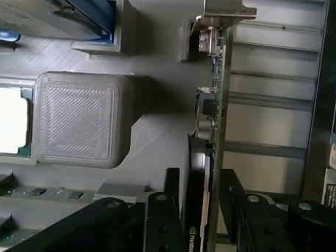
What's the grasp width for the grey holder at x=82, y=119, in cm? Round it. Probably around 3 centimetres.
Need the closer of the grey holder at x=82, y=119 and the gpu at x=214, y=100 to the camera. It's the grey holder.
